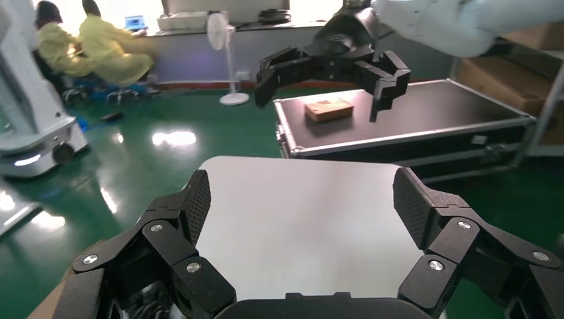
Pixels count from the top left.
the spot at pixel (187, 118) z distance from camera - 3.015 m
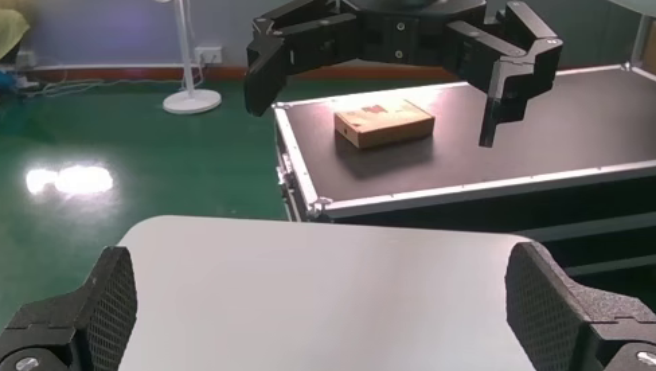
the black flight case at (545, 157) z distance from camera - 1.674 m
